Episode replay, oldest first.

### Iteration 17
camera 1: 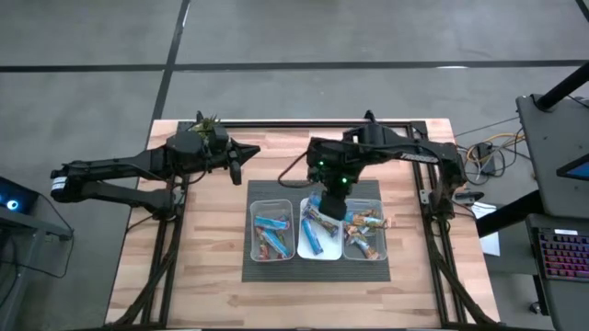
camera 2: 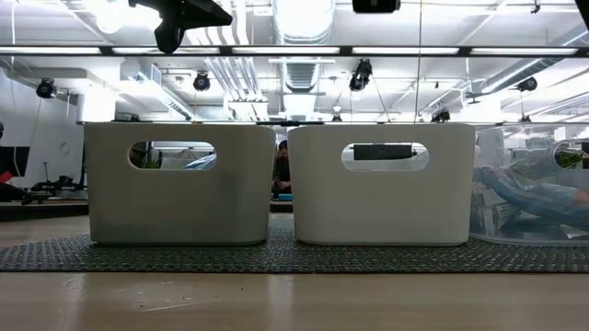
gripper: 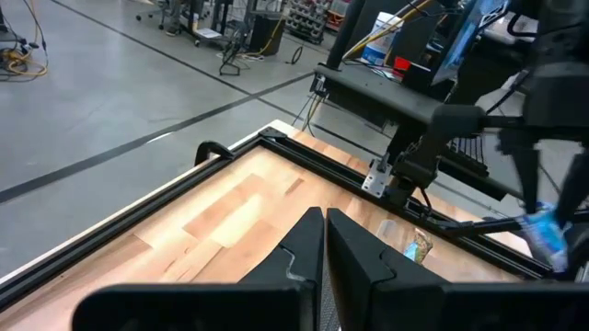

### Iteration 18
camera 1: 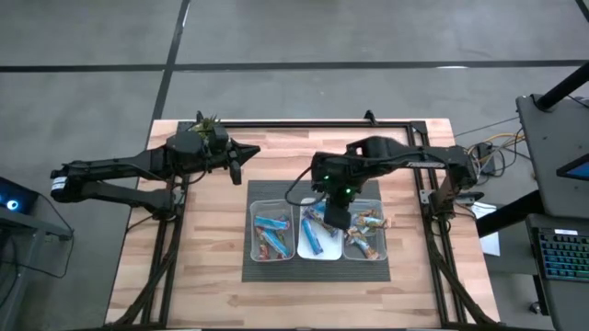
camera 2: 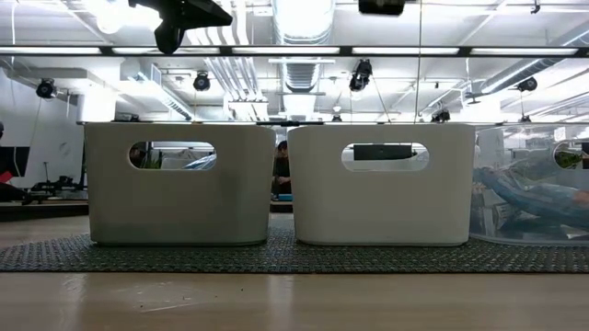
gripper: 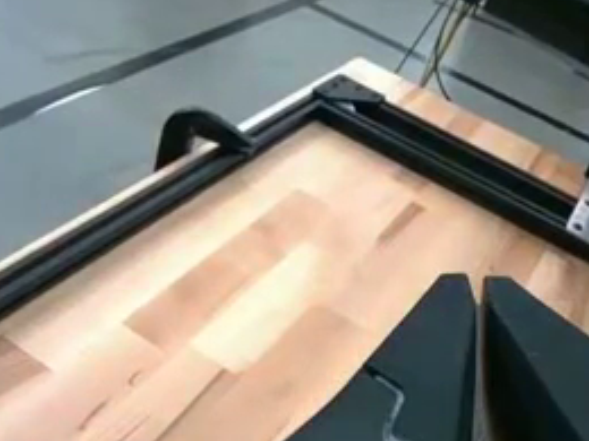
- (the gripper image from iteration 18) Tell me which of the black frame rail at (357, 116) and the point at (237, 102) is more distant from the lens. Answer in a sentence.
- Of the black frame rail at (357, 116) and the point at (237, 102), the one sitting further away is the point at (237, 102).
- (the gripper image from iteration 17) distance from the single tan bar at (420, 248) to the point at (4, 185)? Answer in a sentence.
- The single tan bar at (420, 248) and the point at (4, 185) sit about 1863 mm from each other.
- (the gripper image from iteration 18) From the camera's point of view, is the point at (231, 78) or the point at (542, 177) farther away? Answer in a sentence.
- Comparing the point at (231, 78) and the point at (542, 177), the more distant object is the point at (231, 78).
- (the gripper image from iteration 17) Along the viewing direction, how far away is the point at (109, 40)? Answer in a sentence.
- Seen from the camera, the point at (109, 40) lies at a depth of 3216 mm.
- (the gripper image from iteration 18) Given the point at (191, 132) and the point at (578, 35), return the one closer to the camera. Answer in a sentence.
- Between the point at (191, 132) and the point at (578, 35), the one that comes first in depth is the point at (191, 132).
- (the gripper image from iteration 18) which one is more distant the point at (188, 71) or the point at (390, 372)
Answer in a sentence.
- For the point at (188, 71) versus the point at (390, 372), the deeper object is the point at (188, 71).
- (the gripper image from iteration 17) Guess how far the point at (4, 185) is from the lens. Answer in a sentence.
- The camera is separated from the point at (4, 185) by 1421 mm.
